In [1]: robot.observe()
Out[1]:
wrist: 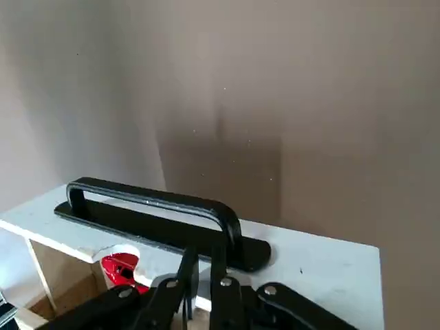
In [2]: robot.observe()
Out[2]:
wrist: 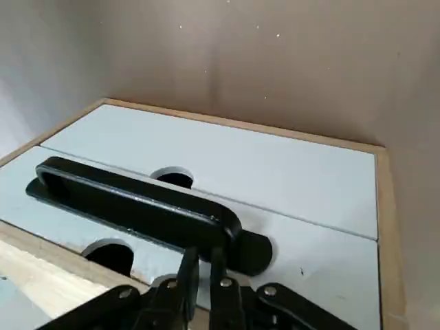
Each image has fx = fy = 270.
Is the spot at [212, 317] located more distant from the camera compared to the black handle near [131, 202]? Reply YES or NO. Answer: NO
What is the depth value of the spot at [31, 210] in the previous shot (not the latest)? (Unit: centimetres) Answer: 25 centimeters
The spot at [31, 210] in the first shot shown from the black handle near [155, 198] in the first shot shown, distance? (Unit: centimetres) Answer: 15 centimeters
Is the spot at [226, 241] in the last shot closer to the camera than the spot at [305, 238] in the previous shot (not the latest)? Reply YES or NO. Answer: YES
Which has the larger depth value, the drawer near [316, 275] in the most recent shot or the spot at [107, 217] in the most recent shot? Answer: the spot at [107, 217] in the most recent shot
